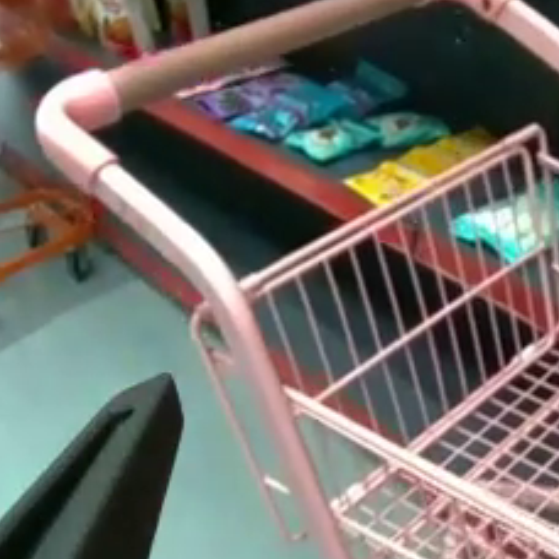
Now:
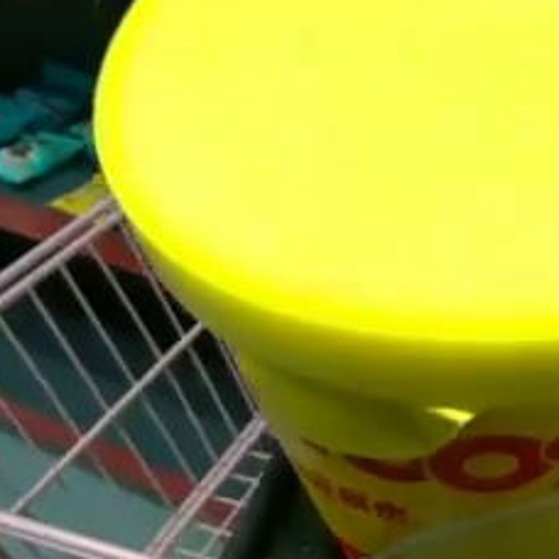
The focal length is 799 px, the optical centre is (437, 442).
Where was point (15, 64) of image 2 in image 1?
[335, 60]
